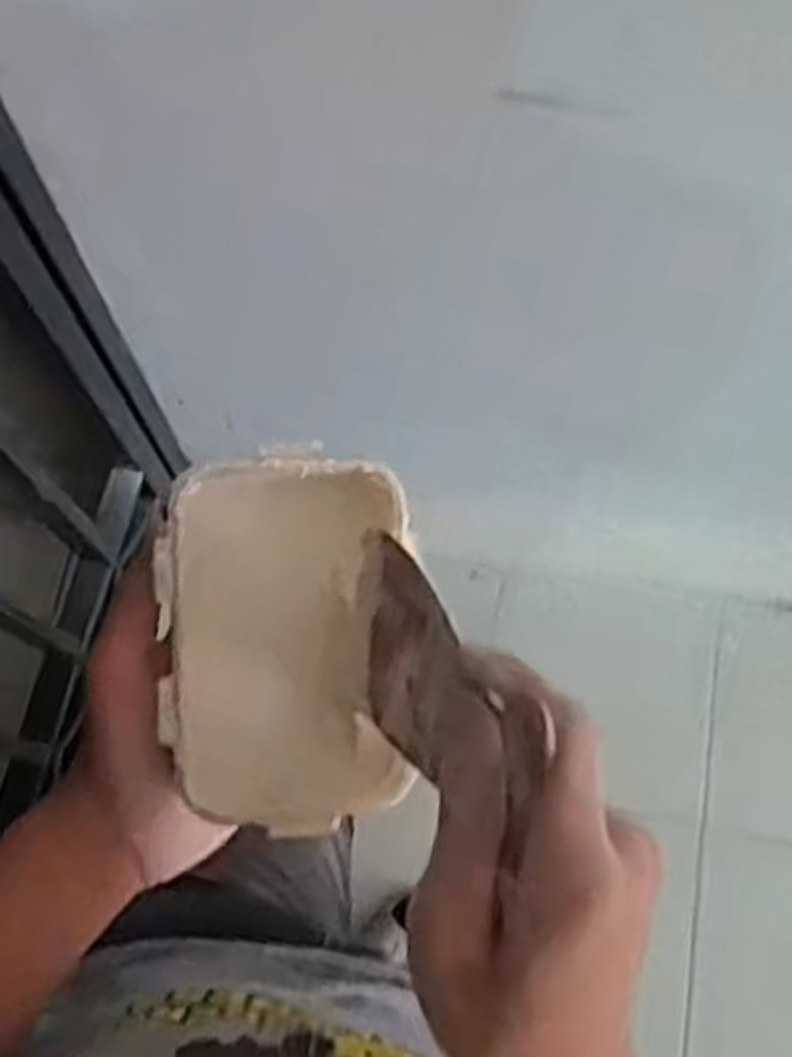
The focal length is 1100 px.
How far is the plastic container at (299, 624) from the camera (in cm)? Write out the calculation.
Edges: (282, 454), (282, 838)
Actual span ≈ 15.2 cm
Apparent span = 838 − 454 = 384 px
Distance from the camera = focal length × actual span / apparent span = 1100 × 15.2 / 384 = 43.5 cm
